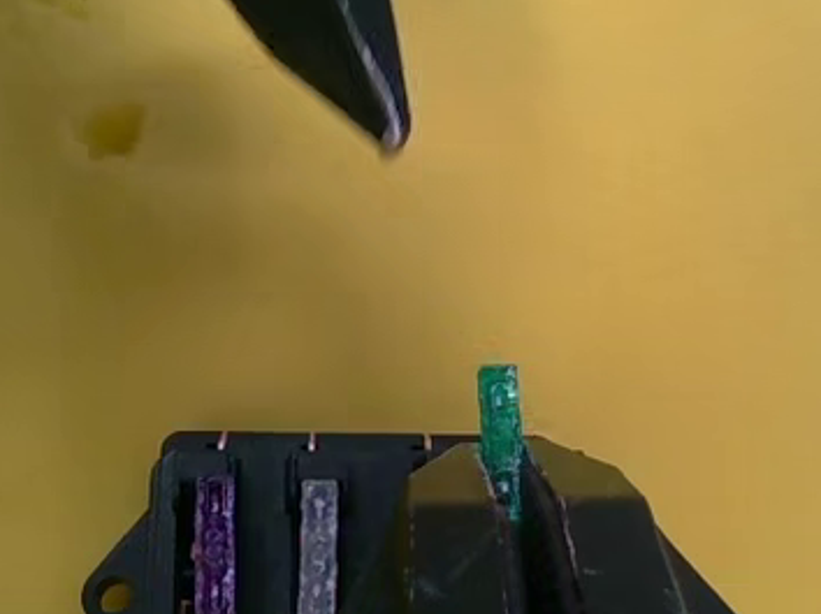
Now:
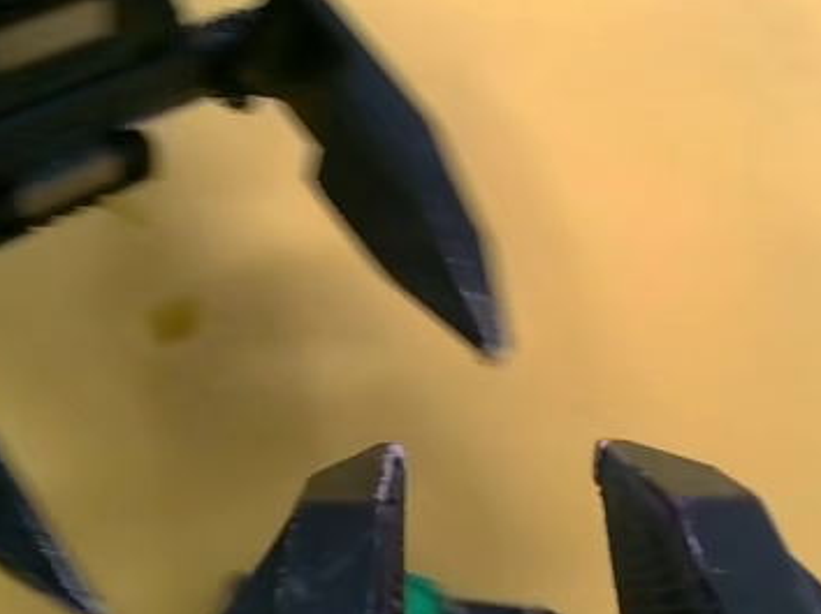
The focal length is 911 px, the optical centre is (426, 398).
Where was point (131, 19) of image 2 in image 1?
out of view
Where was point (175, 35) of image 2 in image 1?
out of view
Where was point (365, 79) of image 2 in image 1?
out of view
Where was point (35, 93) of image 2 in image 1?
out of view
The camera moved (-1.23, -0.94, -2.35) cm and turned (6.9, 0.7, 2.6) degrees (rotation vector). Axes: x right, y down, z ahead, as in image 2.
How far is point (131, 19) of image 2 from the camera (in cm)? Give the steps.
Match in image 1: out of view, so can't triangulate
Depth: about 13.5 cm
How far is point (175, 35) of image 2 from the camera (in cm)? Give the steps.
Match in image 1: out of view, so can't triangulate
Depth: about 14.4 cm
